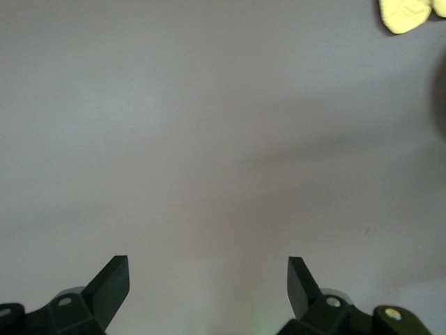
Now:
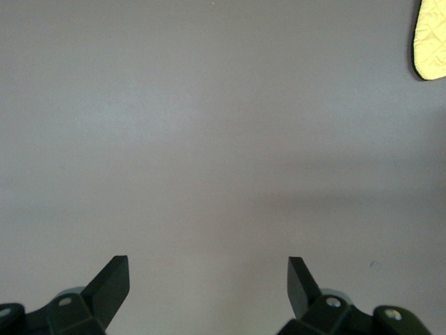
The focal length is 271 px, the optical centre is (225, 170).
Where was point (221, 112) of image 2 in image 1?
[188, 108]
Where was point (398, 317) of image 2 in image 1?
on the gripper
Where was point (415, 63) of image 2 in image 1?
[384, 18]
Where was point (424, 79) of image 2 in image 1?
[394, 33]
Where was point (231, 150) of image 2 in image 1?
[205, 146]
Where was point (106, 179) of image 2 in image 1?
[84, 200]
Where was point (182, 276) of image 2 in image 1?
[183, 278]
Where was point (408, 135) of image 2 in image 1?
[385, 96]
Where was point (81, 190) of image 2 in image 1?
[61, 216]
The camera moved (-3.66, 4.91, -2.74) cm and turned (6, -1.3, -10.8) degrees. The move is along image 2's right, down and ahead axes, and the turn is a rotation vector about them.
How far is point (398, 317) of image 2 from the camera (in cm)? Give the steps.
In image 1: it moves with the camera, so can't triangulate
Depth by eye ≈ 9.4 cm
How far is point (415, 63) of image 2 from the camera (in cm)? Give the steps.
In image 1: (384, 18)
Lens distortion: small
With the camera's turn undone = (384, 18) rotated by (-6, 1.3, 10.8) degrees = (407, 83)
Parallax in y = 83 − 63 = 20 px
Pixels from centre = 83 − 170 = -87 px
Depth = (focal length × move down − pixels from centre × move ahead) / parallax = (271 × 4.91 − (-87) × (-2.74)) / 20 = (1330.61 − 238.38) / 20 = 1092.23 / 20 = 54.6 cm
